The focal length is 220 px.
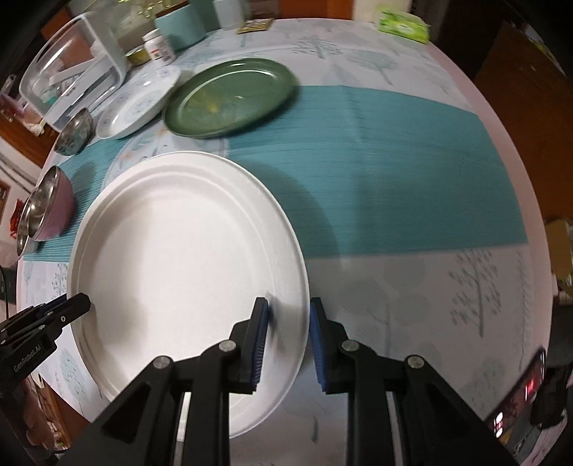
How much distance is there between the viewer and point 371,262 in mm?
174

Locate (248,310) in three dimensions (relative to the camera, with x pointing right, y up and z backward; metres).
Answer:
(-0.024, -0.040, -0.131)

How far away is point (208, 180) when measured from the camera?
0.141m

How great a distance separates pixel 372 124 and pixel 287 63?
0.186m

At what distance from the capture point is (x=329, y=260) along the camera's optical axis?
17.7 centimetres

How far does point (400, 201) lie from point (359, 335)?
0.414 feet

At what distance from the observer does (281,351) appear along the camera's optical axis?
10.9cm

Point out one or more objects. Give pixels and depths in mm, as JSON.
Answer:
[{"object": "teal striped runner", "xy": [394, 186], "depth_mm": 189}]

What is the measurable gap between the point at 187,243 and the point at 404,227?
0.596 feet

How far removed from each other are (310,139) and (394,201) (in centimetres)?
10.6

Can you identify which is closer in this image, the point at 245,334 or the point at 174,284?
the point at 245,334

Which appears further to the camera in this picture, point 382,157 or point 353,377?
point 382,157

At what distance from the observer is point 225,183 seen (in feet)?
0.442

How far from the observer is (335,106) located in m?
0.221

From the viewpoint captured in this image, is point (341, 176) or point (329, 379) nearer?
point (329, 379)

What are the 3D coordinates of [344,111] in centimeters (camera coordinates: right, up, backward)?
(6.8, 16.1, -21.8)

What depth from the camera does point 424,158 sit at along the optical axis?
0.194 metres

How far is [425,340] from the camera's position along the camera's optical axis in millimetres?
151
